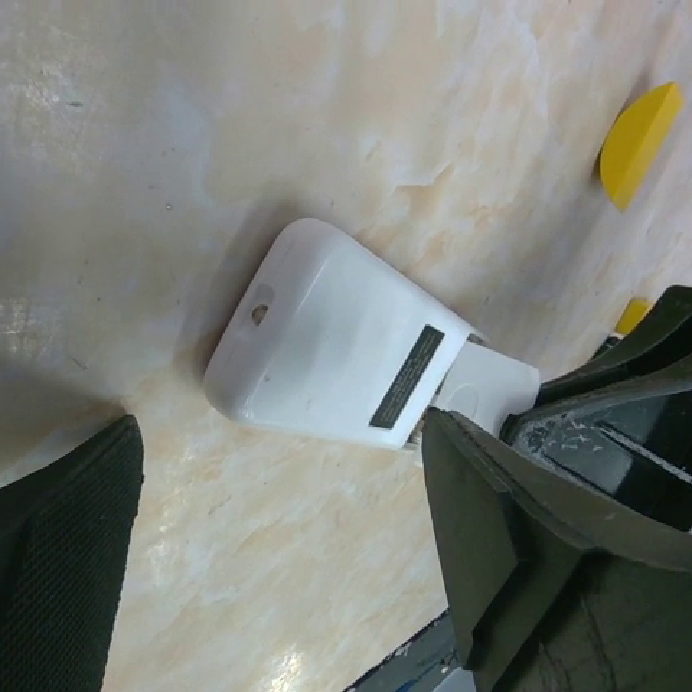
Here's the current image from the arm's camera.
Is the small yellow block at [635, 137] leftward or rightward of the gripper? Right, I think.
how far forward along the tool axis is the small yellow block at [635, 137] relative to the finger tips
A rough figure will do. 16 centimetres ahead.
